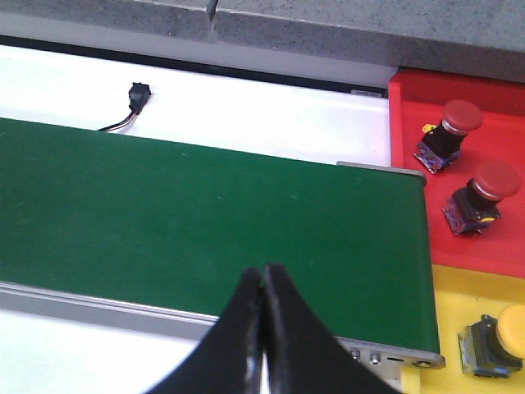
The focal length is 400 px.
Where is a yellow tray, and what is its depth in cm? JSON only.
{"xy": [467, 295], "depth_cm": 36.3}
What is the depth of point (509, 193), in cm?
34.1
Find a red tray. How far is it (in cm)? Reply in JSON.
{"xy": [418, 93], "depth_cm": 49.3}
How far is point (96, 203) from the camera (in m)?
0.327
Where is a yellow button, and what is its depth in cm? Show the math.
Pixel: (511, 319)
Opposite edges: (510, 305), (510, 353)
Span in pixels = 353 - 305 = 48 px
Actual span ≈ 3.2 cm
Distance = focal length * actual span / span in pixels = 400 * 3.2 / 48 = 26.7 cm
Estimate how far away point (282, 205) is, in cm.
33.2
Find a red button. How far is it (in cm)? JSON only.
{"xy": [462, 114], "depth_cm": 38.9}
